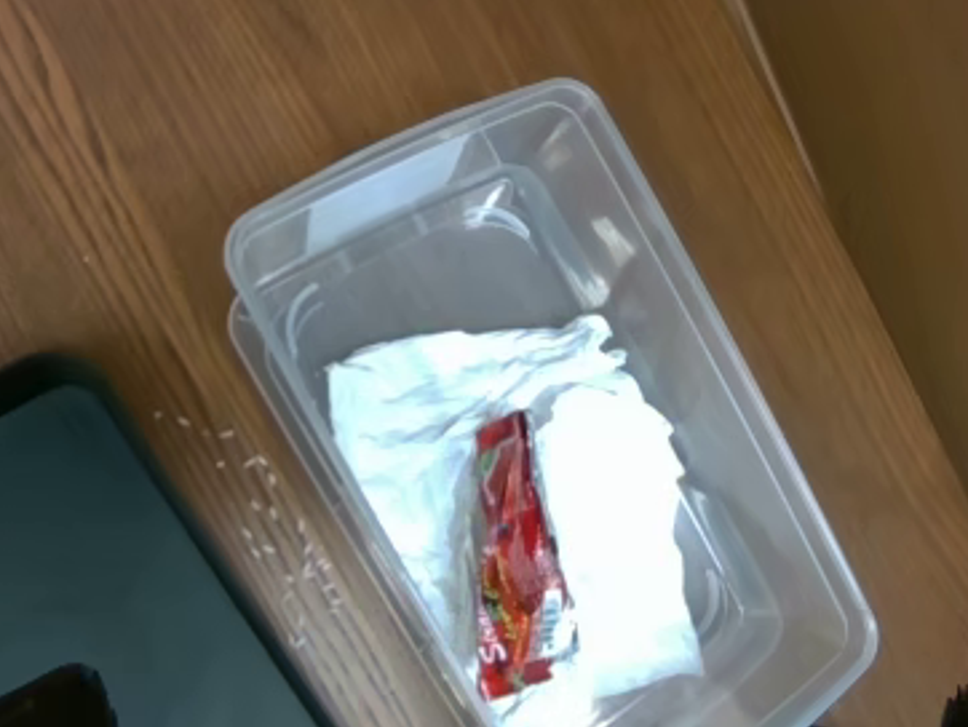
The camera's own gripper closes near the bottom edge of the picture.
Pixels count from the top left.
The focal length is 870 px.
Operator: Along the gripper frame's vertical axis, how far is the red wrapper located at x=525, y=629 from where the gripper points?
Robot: 8.0in down
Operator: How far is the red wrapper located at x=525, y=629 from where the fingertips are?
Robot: 12.8in
